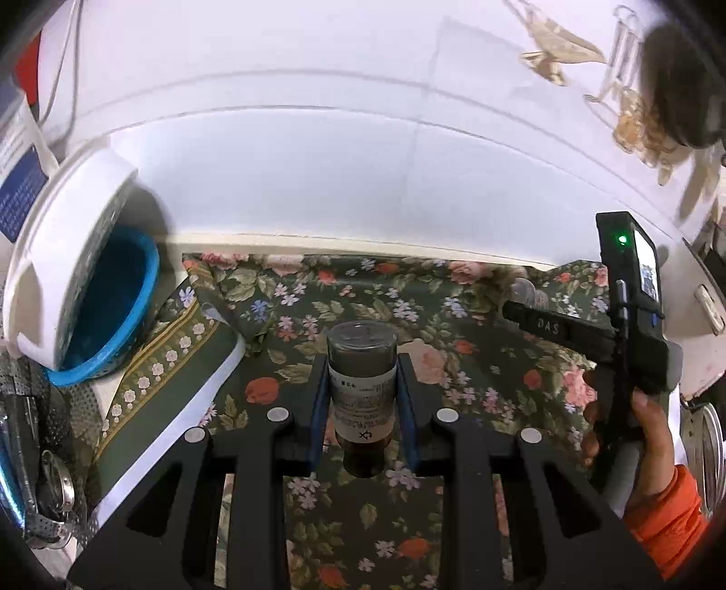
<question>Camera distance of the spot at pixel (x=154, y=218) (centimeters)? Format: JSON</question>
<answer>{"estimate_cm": 22.0}</answer>
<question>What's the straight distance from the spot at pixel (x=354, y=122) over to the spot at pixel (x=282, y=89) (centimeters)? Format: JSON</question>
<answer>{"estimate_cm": 6.2}</answer>
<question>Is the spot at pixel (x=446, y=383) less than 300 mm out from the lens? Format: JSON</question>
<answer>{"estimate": true}</answer>
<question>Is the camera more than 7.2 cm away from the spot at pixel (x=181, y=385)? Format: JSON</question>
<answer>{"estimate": true}</answer>
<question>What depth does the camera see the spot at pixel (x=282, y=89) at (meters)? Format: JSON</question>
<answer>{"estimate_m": 0.158}</answer>
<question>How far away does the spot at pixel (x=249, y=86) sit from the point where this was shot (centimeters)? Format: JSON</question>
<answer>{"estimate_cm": 15.1}</answer>
